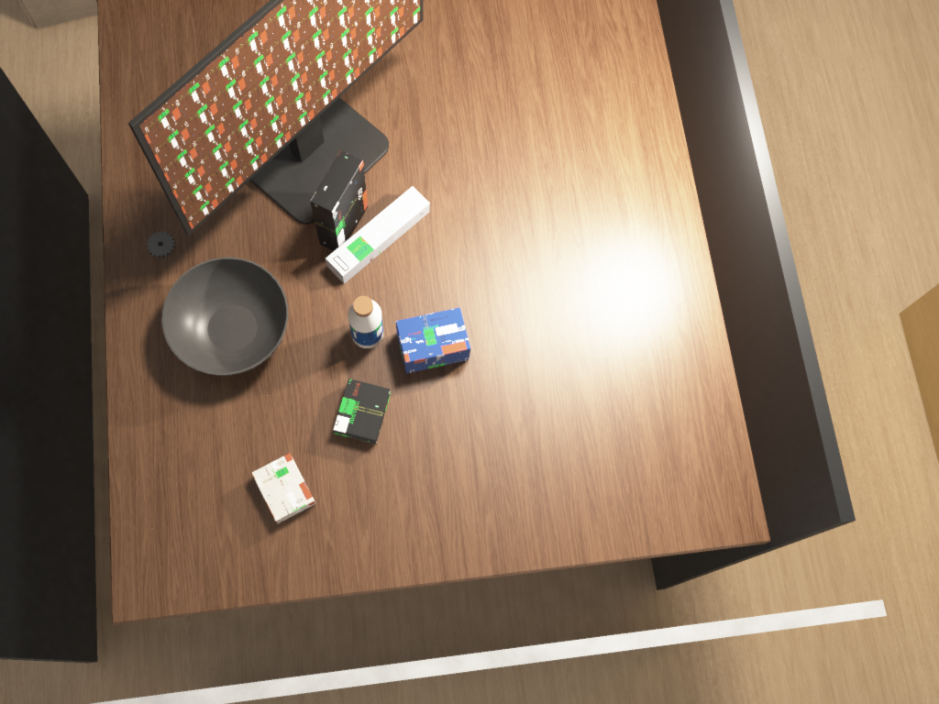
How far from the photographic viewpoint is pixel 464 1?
1.898m

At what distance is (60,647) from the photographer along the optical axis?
2068 millimetres

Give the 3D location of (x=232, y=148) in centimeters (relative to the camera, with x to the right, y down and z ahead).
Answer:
(-35.1, -30.1, 152.6)

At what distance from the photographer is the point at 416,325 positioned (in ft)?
5.378

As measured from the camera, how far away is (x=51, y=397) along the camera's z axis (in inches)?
85.89

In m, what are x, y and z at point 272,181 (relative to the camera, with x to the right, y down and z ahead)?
(-0.336, -0.290, 1.759)

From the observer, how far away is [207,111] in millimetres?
1401

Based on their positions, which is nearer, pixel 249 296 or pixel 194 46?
pixel 249 296

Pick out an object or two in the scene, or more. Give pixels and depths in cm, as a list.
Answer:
- gear (159, 240): 171.8 cm

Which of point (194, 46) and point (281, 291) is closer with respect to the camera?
point (281, 291)

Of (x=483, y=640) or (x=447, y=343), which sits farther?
(x=483, y=640)

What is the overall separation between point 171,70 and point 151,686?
1339mm

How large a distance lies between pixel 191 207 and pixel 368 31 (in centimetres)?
39.1

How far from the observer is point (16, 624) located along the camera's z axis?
185.2cm

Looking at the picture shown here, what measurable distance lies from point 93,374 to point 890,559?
1.964m

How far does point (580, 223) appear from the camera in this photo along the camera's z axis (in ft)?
5.818

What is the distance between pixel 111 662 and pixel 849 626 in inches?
66.52

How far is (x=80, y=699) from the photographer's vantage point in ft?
7.464
